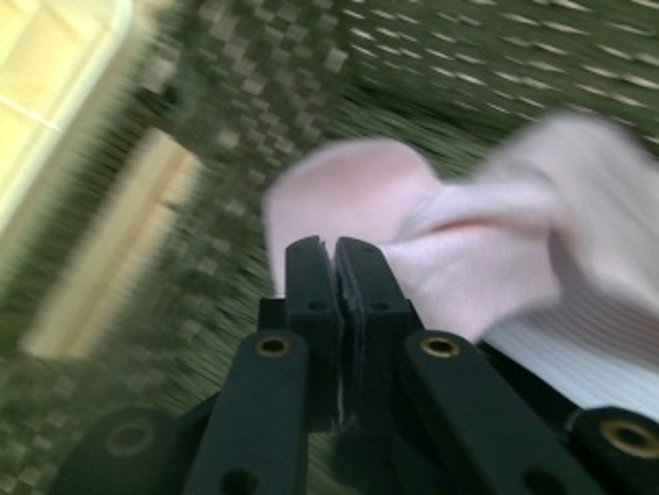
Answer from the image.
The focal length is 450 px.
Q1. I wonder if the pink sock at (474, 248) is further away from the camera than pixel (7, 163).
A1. no

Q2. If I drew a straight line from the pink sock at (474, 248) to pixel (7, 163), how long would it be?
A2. 26.9 cm

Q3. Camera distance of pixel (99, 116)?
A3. 11.2 cm

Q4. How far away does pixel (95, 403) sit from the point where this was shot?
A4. 16.2 cm

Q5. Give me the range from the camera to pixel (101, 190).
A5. 12.0 cm

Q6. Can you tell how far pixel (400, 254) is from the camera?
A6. 13.3 cm

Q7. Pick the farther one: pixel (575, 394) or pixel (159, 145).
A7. pixel (575, 394)

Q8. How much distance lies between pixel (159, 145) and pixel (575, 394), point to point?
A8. 15.8 cm

